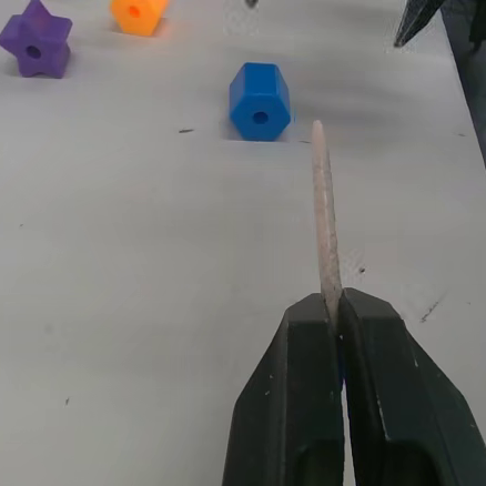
**which direction does the purple block at <33, 36> need to be dragged to reach the blue block at <261, 117>, right or left?**
right

**in this photo, which way does the orange block at <137, 17> have to slide to end up at the purple block at <33, 36>: right or left?**
left

**Does the width of the blue block at <261, 117> exceed 0.07m?**
no

